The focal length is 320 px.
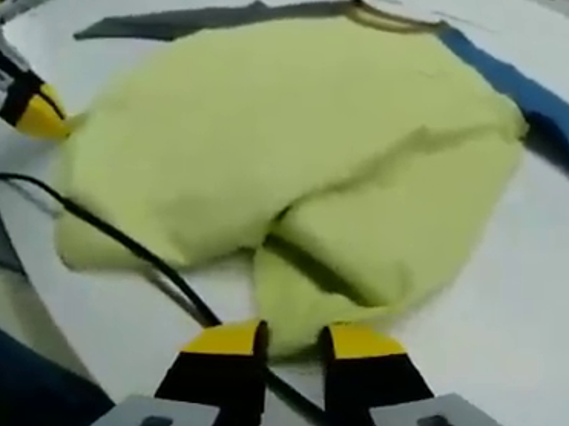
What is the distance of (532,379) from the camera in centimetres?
9.4

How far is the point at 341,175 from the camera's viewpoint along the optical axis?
168mm

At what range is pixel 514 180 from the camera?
16.4cm

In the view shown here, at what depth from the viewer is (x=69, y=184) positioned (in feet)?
0.593

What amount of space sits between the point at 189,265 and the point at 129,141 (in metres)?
0.116

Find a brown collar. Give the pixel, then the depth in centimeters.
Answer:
[385,19], 34.3 centimeters

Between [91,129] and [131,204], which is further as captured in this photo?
[91,129]

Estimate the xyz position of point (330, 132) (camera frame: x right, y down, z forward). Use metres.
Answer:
(0.029, -0.050, 0.198)

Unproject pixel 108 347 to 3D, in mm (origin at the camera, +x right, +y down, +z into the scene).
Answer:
(-76, 60, 118)

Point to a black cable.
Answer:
(101, 224)

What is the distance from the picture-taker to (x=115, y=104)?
241mm

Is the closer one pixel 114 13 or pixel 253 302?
pixel 253 302

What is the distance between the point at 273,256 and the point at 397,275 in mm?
55

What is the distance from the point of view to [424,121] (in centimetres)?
20.2

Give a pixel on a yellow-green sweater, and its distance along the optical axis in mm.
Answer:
[286, 134], 199 mm

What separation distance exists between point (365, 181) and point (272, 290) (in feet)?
0.256

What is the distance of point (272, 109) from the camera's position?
21.8 cm

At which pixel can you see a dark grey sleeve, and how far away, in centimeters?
(178,20), 38.8 centimeters

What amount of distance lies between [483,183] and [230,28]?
32.4cm

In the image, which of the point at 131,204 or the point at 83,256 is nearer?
the point at 83,256

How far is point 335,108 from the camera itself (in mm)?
215
